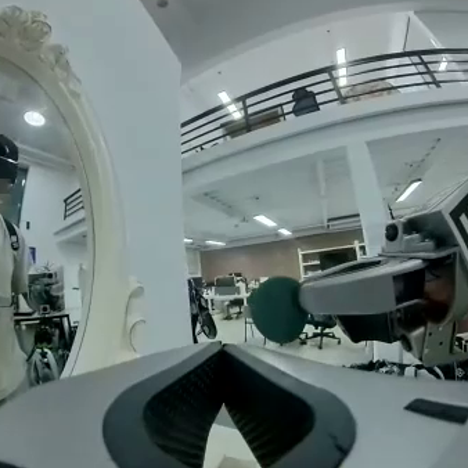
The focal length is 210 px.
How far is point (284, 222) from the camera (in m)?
5.292
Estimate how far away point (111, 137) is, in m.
0.351
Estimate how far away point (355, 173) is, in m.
1.967
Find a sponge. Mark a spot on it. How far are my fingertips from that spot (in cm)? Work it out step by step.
Where the fingertips would meet: at (239, 331), depth ≈ 11.0 cm
Sponge: at (277, 309), depth ≈ 16.0 cm
Forward = object depth − fingertip depth = 16.0 − 11.0 = 5.0 cm
Right of the fingertips ≈ 3.4 cm
Down from the fingertips ≈ 0.6 cm
Total distance = √(forward² + right² + down²) = √(5.0² + 3.4² + 0.6²) = 6.1 cm
